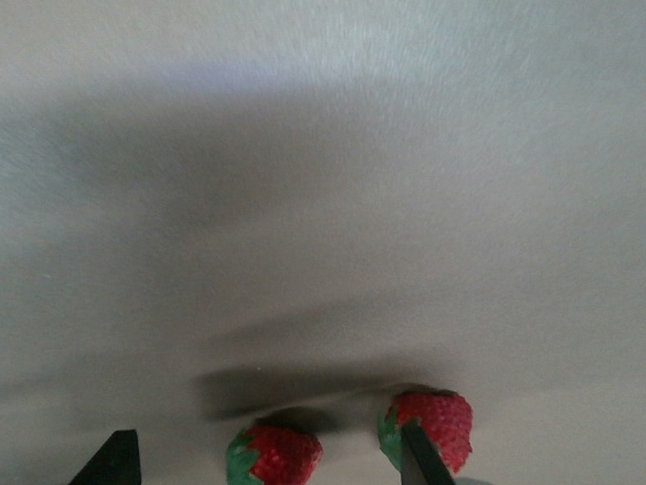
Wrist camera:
Tell me the sideways offset of the strawberry at <272, 461> relative to the end effector.
Answer: Right by 0.1 cm
As viewed from the wrist camera, by how much is the strawberry at <272, 461> above or below the gripper's line?
Answer: Down by 0.4 cm
